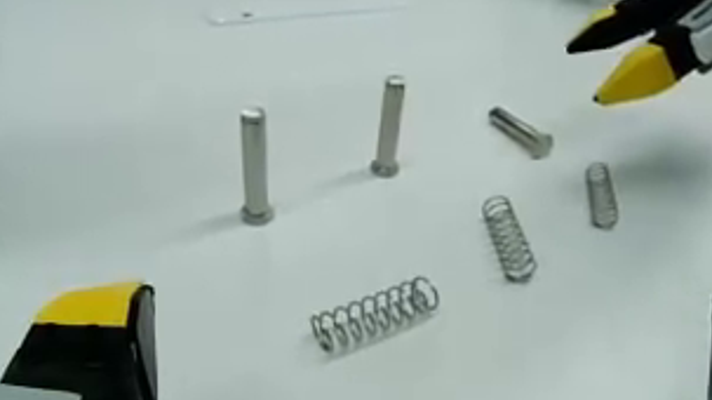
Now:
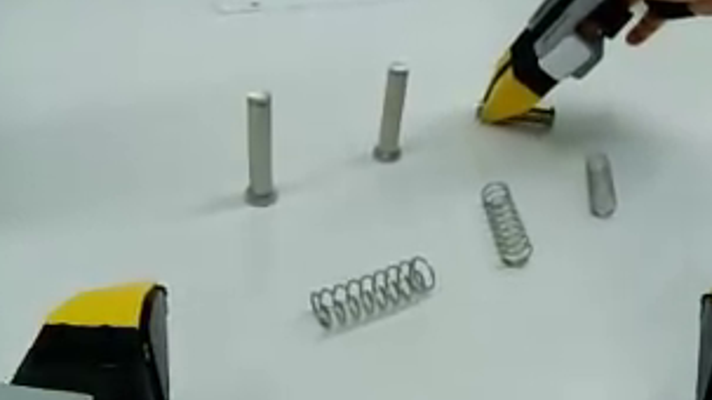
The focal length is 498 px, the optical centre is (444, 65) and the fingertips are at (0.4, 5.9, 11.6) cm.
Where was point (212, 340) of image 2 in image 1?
[211, 363]
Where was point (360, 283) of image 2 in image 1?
[361, 305]
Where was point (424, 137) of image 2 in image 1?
[422, 151]
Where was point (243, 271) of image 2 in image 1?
[240, 294]
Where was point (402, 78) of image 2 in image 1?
[399, 91]
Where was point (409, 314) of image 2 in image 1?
[412, 334]
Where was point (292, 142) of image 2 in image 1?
[287, 159]
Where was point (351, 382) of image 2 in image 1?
out of view
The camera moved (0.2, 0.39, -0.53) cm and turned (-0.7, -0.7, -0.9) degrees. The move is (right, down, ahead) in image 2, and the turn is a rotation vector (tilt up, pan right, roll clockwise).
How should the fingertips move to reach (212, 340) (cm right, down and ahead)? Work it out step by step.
In image 1: (211, 363)
Lens distortion: too large to triangulate
Depth ≈ 15.2 cm
Right of the camera ≈ -8.7 cm
Down from the camera ≈ 10.3 cm
Offset = (right, down, depth) - fingertips = (-8.7, 10.3, 15.2) - (0.4, 5.9, 11.6) = (-9.1, 4.4, 3.6) cm
Between the fingers? no
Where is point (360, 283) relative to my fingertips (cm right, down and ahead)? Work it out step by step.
In image 1: (361, 305)
Lens distortion: too large to triangulate
Depth ≈ 18.5 cm
Right of the camera ≈ -3.4 cm
Down from the camera ≈ 8.8 cm
Offset = (right, down, depth) - fingertips = (-3.4, 8.8, 18.5) - (0.4, 5.9, 11.6) = (-3.8, 2.9, 6.9) cm
Between the fingers? no
